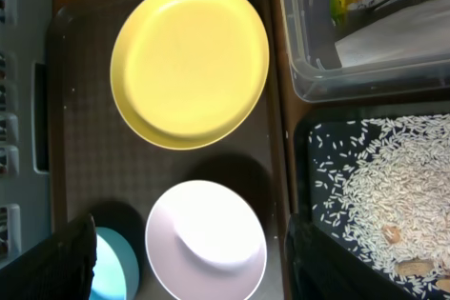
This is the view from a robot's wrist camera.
<question>In which direction and by how much should the end effector translate sideways to align with the yellow plate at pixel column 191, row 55, in mm? A rough figure will do.</question>
<answer>right: 3 millimetres</answer>
<question>Under 600 millimetres from my fingertips to the black tray at pixel column 108, row 166?</question>
<answer>yep</answer>
<question>Tell me the along-axis distance from the gripper's tips to the white bowl at pixel column 205, row 239. In mm, please. A rough figure will do.</question>
<answer>roughly 177 millimetres</answer>
<question>find the forward offset of the yellow plate from the fingertips along the tool axis
In mm, please. A rough figure will do.</question>
<answer>roughly 281 millimetres</answer>
<question>sideways move needed to align with the white bowl at pixel column 205, row 239, in mm? A rough figure will do.</question>
<answer>right: 18 millimetres</answer>
